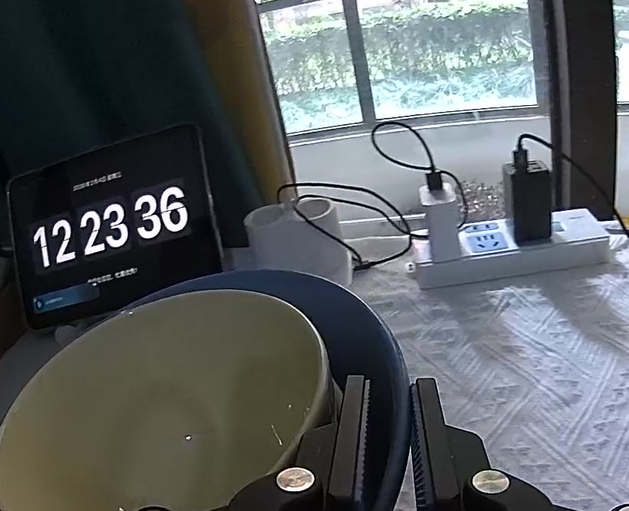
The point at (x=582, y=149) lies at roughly 0.48 meters from the camera.
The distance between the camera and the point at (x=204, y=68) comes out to 0.43 meters.
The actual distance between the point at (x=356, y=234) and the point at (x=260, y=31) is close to 0.24 meters.
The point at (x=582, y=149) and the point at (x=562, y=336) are 0.29 meters apart.
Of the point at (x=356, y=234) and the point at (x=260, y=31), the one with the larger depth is the point at (x=356, y=234).
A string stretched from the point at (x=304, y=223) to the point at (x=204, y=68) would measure 0.18 meters.
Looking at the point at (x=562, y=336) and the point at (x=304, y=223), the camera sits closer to the point at (x=562, y=336).
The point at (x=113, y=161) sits 0.47 meters from the camera.
